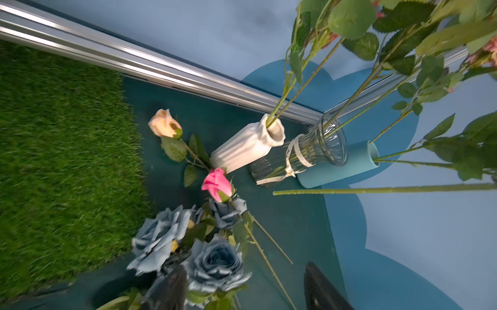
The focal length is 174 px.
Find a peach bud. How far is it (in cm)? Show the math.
Location: (164, 123)
Opposite edges: (155, 135), (175, 120)
Size in pixels = sqrt((175 - 155)**2 + (135 - 120)**2) = 25 px
True size ~ 4.3 cm
Distance = focal length * true size / size in pixels = 174 * 4.3 / 25 = 29.9 cm
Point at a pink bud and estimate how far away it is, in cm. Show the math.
Location: (218, 183)
Opposite edges: (207, 175), (232, 196)
Size in pixels = sqrt((232 - 207)**2 + (196 - 175)**2) = 33 px
True size ~ 5.3 cm
Distance = focal length * true size / size in pixels = 174 * 5.3 / 33 = 27.9 cm
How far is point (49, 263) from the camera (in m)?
0.210
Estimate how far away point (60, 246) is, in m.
0.219
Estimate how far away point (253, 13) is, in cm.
26.2
